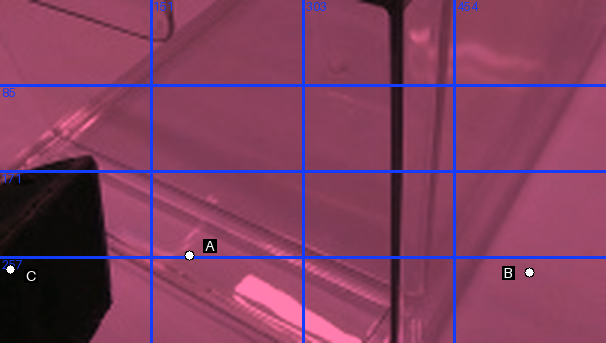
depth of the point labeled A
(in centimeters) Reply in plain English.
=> The depth is 19.6 centimetres.
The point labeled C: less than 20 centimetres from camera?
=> yes
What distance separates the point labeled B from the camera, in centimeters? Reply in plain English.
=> 17.9 centimetres or so.
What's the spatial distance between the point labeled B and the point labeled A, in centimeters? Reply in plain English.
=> It comes to 9.9 centimetres.
